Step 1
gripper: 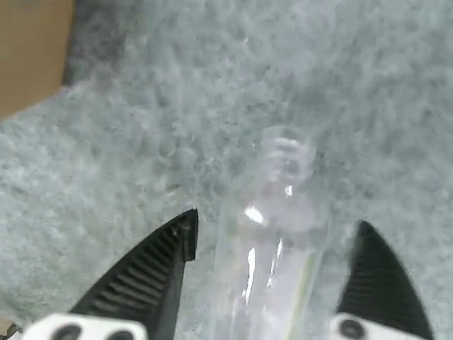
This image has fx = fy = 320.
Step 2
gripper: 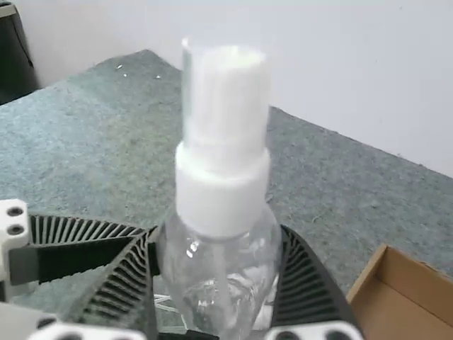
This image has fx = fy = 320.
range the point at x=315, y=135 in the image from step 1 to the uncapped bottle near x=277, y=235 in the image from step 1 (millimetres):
46
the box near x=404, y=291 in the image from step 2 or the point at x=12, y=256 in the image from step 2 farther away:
box near x=404, y=291 in the image from step 2
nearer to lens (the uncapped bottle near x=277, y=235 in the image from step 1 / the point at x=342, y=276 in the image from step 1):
uncapped bottle near x=277, y=235 in the image from step 1
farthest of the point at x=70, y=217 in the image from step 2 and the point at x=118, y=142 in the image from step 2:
point at x=118, y=142 in the image from step 2
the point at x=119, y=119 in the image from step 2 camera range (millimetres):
473
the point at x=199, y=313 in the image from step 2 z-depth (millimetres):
120
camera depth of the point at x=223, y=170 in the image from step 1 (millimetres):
142
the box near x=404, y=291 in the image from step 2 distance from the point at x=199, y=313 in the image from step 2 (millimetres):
248
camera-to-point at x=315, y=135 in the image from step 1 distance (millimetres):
133
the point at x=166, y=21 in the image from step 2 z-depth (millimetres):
578
